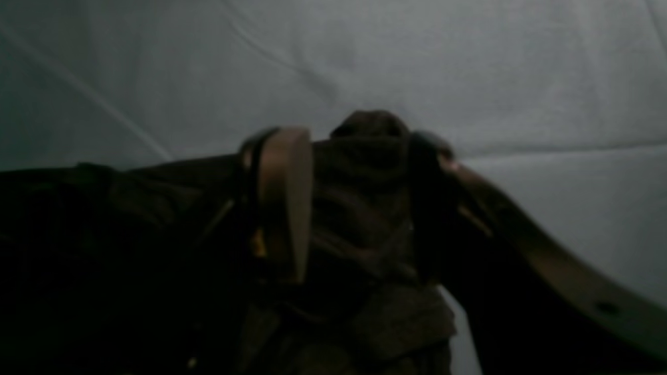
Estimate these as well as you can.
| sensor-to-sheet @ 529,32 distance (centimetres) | 30.5 |
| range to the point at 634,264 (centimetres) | 24.2 |
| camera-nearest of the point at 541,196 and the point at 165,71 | point at 541,196 |
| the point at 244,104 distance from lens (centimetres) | 32.2 |
